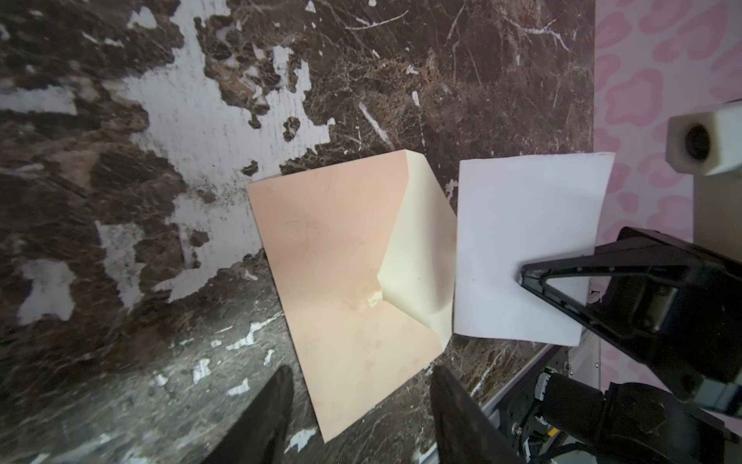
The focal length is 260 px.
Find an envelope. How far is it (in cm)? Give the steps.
Pixel: (356, 223)
Opposite edges: (339, 164), (405, 381)
Span in the image = √((405 - 339)² + (381 - 164)²) = 227 px
True span ≈ 17.1 cm
Depth = focal length · true span / span in the image = 260 · 17.1 / 227 = 19.6 cm
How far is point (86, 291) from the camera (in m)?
0.11
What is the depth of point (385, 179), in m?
0.19
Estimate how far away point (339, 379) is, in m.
0.18
